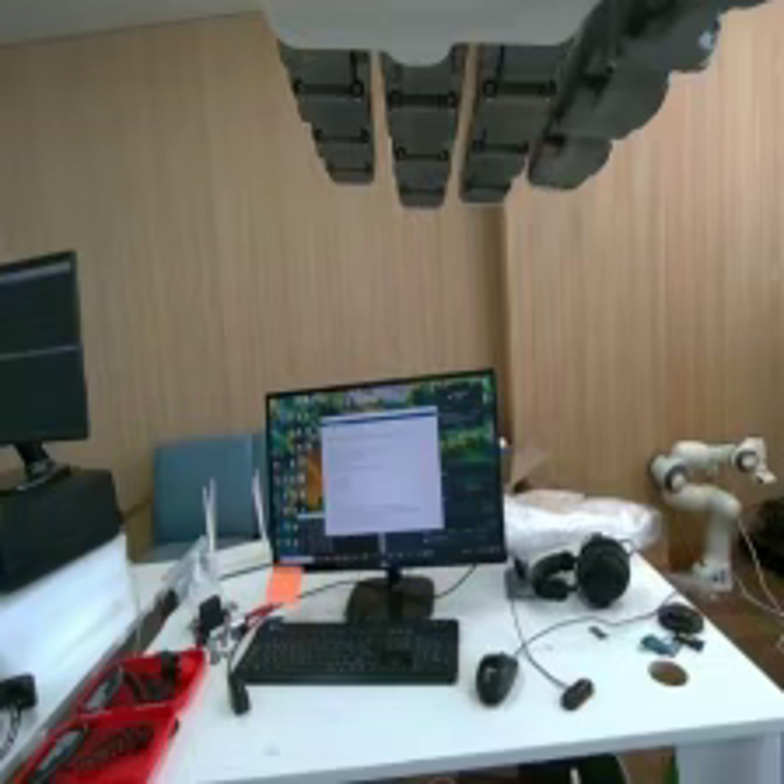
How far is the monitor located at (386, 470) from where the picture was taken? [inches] 43.3 in
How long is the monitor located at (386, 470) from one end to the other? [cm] 53.0 cm
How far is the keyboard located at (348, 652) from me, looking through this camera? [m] 0.954 m
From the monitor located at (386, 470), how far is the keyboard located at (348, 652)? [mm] 304 mm
